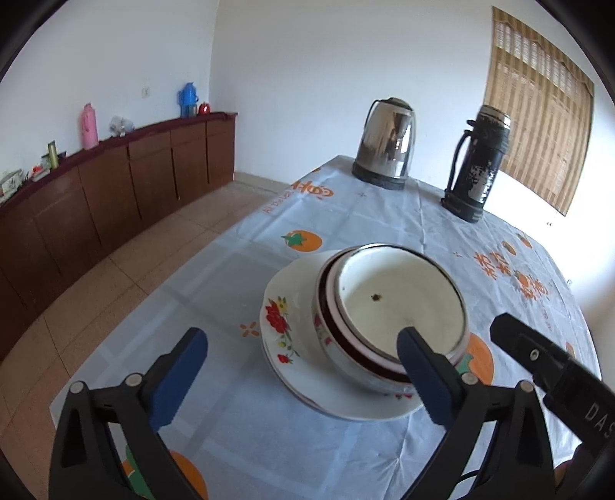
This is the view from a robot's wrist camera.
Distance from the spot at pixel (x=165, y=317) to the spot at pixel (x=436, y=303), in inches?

10.1 in

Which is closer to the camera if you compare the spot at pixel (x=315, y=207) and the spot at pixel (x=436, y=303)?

the spot at pixel (x=436, y=303)

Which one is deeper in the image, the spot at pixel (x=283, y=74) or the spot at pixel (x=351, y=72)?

the spot at pixel (x=283, y=74)

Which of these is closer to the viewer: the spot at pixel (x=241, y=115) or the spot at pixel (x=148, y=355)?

the spot at pixel (x=148, y=355)

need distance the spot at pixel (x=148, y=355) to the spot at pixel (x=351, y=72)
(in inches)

80.8 in

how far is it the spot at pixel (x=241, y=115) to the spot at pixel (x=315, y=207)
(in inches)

85.2 in

